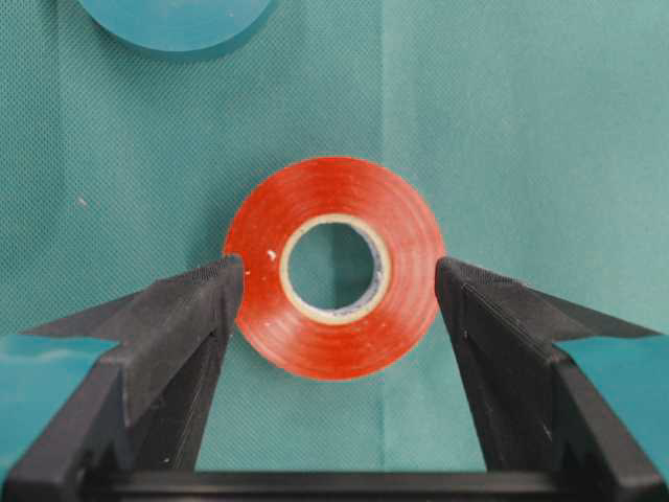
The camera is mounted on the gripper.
Is the point at <228, 65> nearer the camera than the point at <645, 403>, or is it the reverse?
Answer: The point at <645, 403>, it seems.
Is the point at <227, 355> in excess of 40 centimeters from the lens?
Answer: No
Guess how far the point at <430, 313> is from the lens. Roughly is fine.
Answer: About 22 centimeters from the camera.
